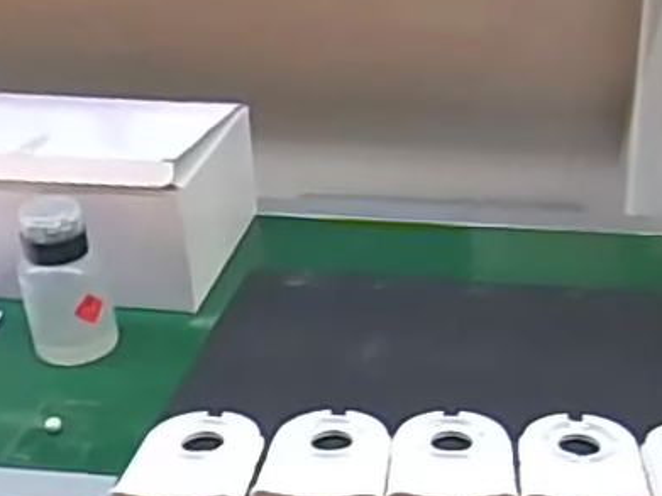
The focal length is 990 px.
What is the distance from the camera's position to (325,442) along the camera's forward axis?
0.480 metres

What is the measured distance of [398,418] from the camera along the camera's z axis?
0.494m

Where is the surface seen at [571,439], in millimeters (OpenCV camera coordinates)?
(118, 94, 472)

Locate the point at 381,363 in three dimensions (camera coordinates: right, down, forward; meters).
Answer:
(0.028, 0.064, 0.546)

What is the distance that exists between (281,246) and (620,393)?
1.602ft

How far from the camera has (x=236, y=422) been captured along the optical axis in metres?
0.498

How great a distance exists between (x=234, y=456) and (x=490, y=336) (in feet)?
0.567

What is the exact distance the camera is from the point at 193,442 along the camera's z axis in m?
0.485

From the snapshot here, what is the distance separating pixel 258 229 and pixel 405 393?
1.603ft

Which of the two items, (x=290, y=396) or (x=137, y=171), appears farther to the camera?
(x=137, y=171)

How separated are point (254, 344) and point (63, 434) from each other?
206mm

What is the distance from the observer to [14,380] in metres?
0.762

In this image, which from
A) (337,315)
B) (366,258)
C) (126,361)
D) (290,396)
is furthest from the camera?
(366,258)

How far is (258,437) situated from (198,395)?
53mm

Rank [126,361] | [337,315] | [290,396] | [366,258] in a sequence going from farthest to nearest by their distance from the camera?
[366,258] > [126,361] > [337,315] > [290,396]

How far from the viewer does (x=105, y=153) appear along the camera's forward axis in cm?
80.5

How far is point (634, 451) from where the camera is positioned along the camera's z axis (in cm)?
45.9

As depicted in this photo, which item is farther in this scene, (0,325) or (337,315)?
(0,325)

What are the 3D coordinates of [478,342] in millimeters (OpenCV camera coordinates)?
(84, 54, 558)

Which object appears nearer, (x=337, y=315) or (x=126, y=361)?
(x=337, y=315)

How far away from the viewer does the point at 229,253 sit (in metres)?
0.918

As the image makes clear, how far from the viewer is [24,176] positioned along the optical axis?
2.656ft

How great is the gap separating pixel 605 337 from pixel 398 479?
0.579ft
